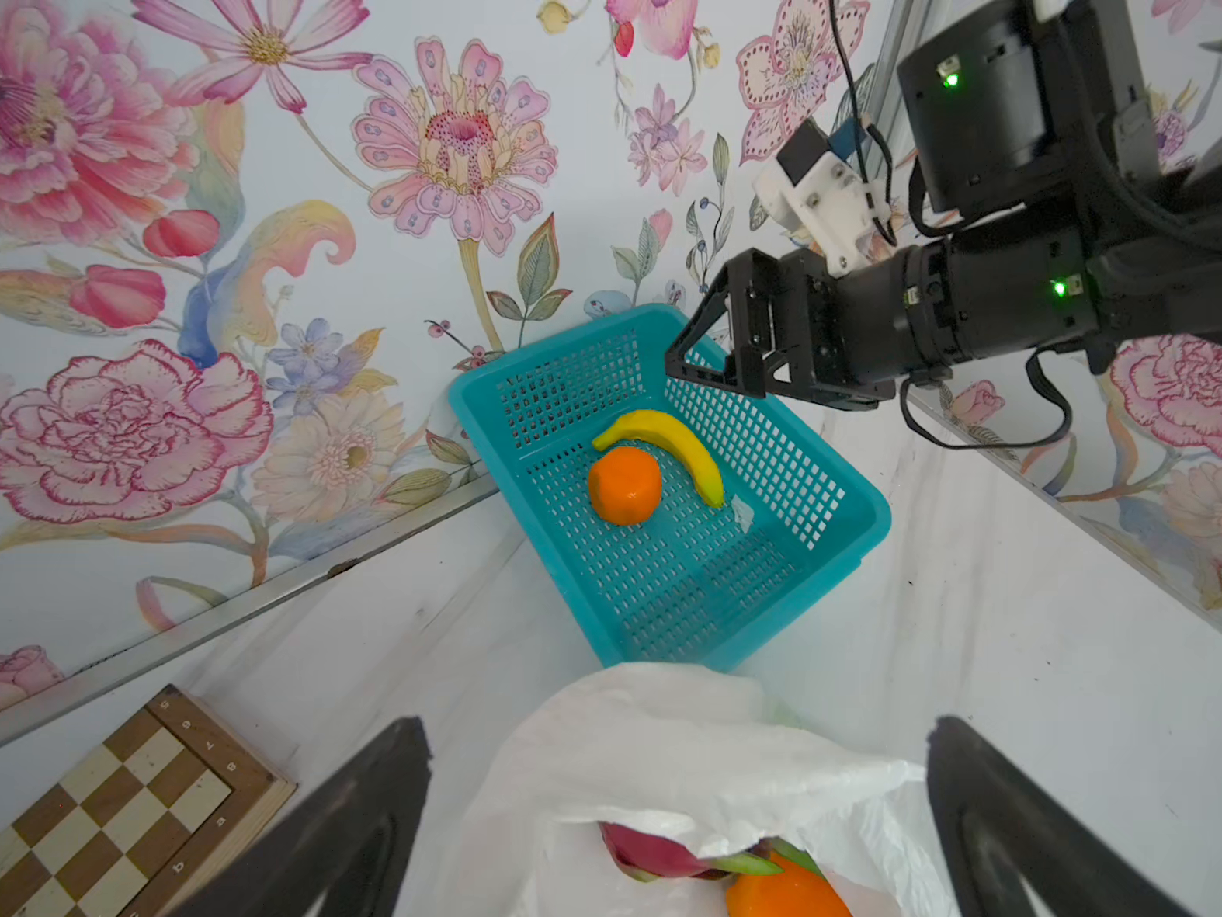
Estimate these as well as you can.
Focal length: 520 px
What does the orange at pixel (626, 483) measure across? A rough figure will do. Don't use digits.

seven centimetres

Find the real distance, not the image one, between the orange at pixel (626, 483) and the yellow banana at pixel (657, 428). A rough figure will do. Don't use digits.

ten centimetres

